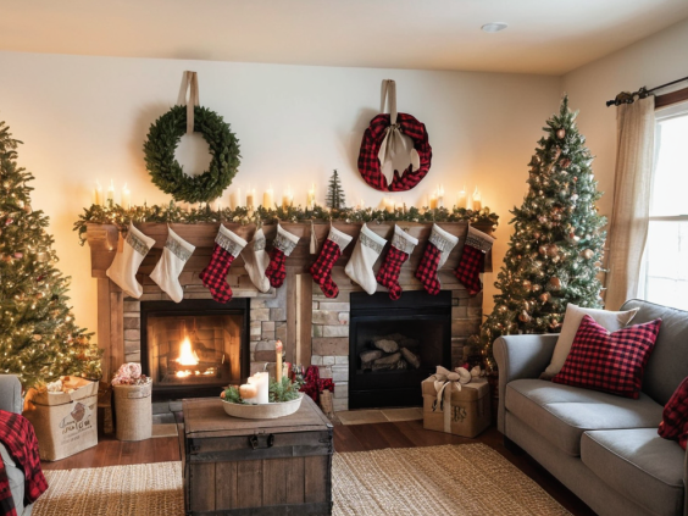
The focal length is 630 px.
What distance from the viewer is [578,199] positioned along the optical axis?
3945mm

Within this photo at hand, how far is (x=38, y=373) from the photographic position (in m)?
3.37

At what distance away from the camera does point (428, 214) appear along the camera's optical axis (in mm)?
4445

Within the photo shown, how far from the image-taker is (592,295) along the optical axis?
3.97 metres

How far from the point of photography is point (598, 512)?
2.70m

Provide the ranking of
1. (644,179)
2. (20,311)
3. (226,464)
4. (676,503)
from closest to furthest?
(676,503), (226,464), (20,311), (644,179)

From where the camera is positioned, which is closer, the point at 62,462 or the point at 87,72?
the point at 62,462

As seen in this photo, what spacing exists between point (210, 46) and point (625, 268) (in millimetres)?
3046

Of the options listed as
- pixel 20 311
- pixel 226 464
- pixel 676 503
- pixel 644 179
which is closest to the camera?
pixel 676 503

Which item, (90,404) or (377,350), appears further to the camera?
(377,350)

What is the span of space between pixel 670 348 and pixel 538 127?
94.1 inches

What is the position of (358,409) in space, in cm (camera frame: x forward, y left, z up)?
(457, -10, -110)

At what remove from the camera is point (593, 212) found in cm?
399

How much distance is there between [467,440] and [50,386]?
2.50 metres

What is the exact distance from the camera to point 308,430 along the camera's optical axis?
2.75 meters

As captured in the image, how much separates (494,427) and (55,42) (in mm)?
3767

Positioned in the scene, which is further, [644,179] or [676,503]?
[644,179]

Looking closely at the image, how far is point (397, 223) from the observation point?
4387 millimetres

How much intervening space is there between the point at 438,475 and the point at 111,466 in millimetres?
1767

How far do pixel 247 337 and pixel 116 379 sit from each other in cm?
95

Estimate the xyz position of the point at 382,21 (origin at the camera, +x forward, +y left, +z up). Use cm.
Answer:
(365, -22, 137)

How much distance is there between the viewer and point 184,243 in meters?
3.95

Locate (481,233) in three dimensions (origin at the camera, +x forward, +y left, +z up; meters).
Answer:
(4.46, -0.95, 0.17)
